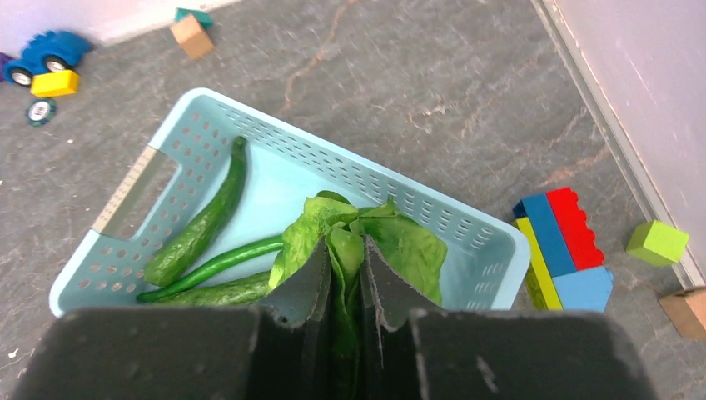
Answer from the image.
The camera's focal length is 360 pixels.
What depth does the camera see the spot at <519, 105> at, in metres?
0.341
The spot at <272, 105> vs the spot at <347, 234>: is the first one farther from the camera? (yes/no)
Yes.
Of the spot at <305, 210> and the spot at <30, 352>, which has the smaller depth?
spot at <305, 210>
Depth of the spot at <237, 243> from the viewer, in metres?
0.343
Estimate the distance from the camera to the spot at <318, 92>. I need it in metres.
0.383
